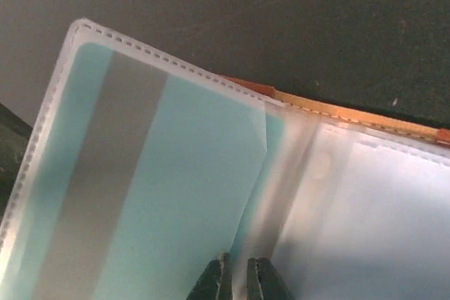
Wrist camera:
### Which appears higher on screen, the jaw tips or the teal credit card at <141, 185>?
the teal credit card at <141, 185>

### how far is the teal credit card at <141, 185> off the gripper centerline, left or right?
2.3cm left

